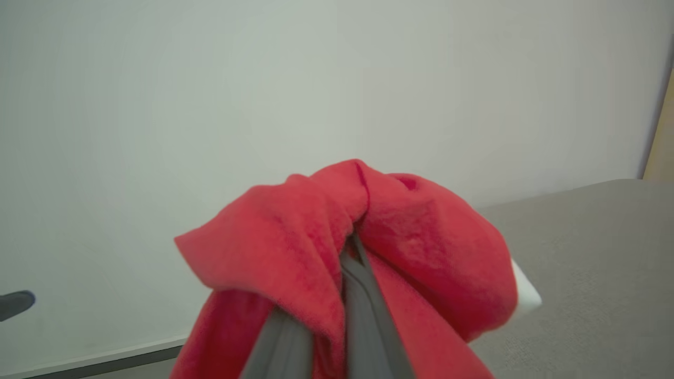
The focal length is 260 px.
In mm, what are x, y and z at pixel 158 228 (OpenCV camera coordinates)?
(-416, 44, 608)

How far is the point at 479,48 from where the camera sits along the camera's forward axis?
61.6cm

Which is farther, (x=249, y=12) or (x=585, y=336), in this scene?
(x=249, y=12)

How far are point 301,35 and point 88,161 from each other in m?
0.53

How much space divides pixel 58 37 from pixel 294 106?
1.524ft

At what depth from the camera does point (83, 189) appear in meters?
0.55

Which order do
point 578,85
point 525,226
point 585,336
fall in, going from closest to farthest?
point 585,336
point 525,226
point 578,85

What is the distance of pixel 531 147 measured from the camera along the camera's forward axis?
2.444 ft

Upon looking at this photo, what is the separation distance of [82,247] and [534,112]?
1236mm

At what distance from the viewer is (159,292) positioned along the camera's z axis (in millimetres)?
659

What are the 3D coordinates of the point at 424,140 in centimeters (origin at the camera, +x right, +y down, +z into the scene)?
(24.2, -18.4, 67.0)

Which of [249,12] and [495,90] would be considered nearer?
[249,12]

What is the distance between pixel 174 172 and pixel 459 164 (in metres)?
0.73

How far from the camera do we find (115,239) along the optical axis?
593 millimetres

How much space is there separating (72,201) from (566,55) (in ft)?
4.30

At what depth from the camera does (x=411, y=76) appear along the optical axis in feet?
2.00

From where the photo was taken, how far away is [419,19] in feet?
1.87

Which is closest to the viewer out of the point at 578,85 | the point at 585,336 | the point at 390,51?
the point at 585,336

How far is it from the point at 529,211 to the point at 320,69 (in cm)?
55.0

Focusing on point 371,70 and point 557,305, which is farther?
point 371,70

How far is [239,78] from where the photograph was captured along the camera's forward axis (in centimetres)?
54.2

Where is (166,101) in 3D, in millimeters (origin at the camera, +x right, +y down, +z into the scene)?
(-348, -228, 528)

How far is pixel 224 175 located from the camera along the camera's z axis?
0.60m
